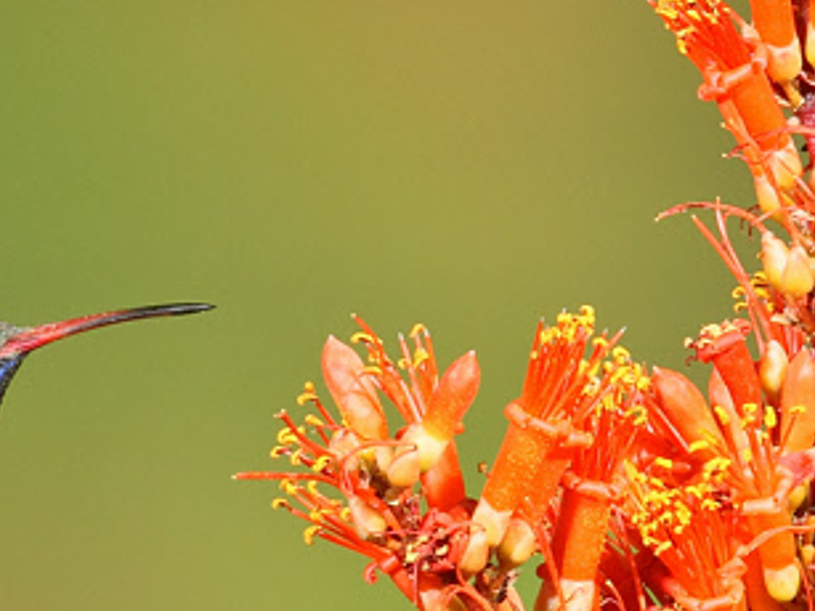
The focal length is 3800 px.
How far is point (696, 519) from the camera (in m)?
0.327
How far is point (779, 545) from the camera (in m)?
0.321
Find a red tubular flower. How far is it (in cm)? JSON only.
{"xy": [540, 431], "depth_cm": 33.2}
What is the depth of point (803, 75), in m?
0.329
